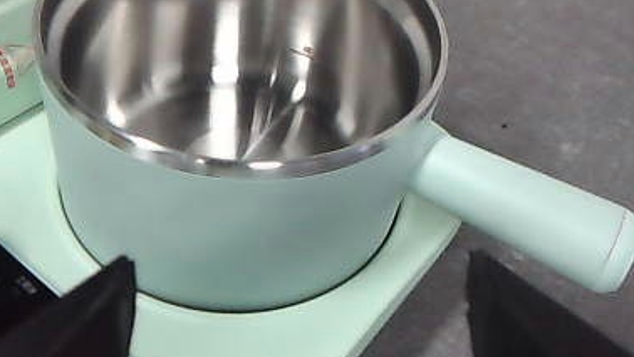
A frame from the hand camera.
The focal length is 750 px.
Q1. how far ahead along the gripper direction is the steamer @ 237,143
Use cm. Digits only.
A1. 21

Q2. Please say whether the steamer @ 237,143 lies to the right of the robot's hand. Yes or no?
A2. no

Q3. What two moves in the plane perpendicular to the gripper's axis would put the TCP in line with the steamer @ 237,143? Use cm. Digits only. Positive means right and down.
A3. (-3, 7)

